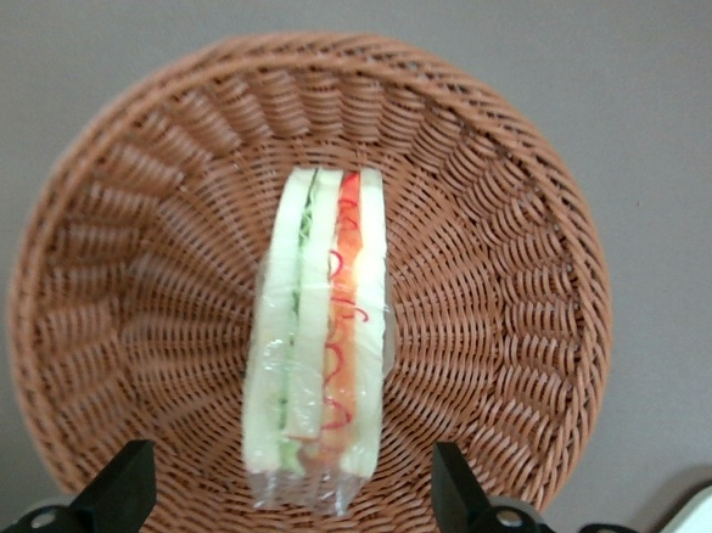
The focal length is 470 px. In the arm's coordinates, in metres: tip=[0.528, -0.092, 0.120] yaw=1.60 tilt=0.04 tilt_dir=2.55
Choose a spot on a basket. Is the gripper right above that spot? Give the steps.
Basket: pixel (146, 240)
Spot straight below the gripper: (297, 449)
Error right in the picture ≈ -0.087 m
Error up in the picture ≈ 0.073 m
Picture right, in the arm's axes = (cos(yaw), sin(yaw)) = (cos(1.60), sin(1.60)) = (-0.029, 1.000)
Picture up, in the arm's axes = (-sin(yaw), cos(yaw)) = (-1.000, -0.029)
Move = error right × picture right + error up × picture up = -0.087 × (-0.029, 1.000) + 0.073 × (-1.000, -0.029) = (-0.070, -0.089) m
Goal = tip + move = (0.528, -0.092) + (-0.070, -0.089) = (0.458, -0.181) m
Length of the move = √((-0.070)² + (-0.089)²) = 0.113 m
Lined up (within 0.02 m)? 0.113 ≥ 0.02, so no
